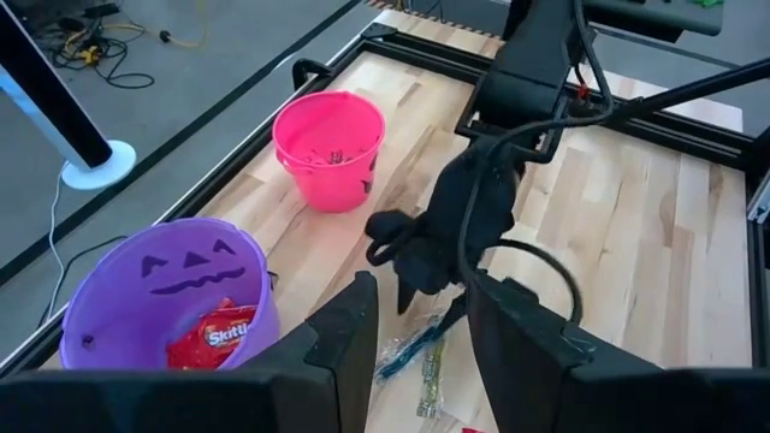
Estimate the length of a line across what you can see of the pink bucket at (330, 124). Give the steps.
Actual span: about 16.5 cm
Edge pixels: (311, 206), (337, 92)
Span in the image = sqrt((337 - 311)^2 + (206 - 92)^2) = 117 px
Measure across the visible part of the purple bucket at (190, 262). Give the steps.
Actual span: about 17.5 cm
Edge pixels: (76, 293), (271, 293)
Span in the image = 271 - 76 = 195 px
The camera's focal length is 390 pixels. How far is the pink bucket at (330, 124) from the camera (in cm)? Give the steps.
Distance = focal length * actual span / span in the image = 390 * 16.5 / 117 = 55.0 cm
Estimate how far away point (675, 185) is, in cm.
61.5
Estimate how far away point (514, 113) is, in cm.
32.7
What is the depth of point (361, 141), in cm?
58.4
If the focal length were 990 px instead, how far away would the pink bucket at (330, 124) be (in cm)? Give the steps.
Distance = focal length * actual span / span in the image = 990 * 16.5 / 117 = 139.6 cm
